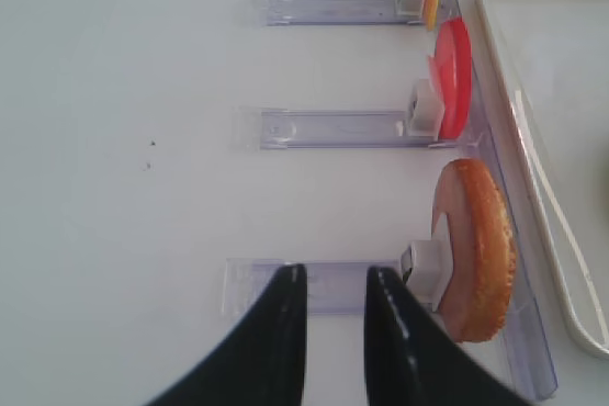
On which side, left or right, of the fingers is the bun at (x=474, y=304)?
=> right
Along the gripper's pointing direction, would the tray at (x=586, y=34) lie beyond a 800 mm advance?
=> no
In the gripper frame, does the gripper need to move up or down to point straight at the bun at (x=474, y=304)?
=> down
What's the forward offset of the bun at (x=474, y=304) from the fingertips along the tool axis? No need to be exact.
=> 9 cm
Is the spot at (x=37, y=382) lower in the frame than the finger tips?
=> yes
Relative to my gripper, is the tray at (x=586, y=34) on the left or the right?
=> right
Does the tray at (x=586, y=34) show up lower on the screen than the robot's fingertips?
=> no
